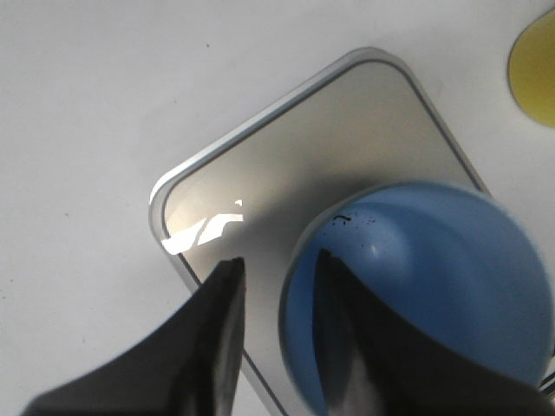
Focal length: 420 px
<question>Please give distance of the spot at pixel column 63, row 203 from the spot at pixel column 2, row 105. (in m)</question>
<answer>It's about 0.060 m.</answer>
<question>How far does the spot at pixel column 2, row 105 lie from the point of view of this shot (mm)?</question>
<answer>Close to 224 mm.</answer>
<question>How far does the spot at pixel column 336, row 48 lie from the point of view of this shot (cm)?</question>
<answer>23.0 cm or so.</answer>
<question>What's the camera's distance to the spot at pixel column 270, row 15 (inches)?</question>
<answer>Maybe 9.0 in.</answer>
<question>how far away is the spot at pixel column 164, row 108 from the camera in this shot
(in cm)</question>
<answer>Close to 22.7 cm.</answer>
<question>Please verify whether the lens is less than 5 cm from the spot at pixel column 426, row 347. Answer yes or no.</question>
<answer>No.</answer>
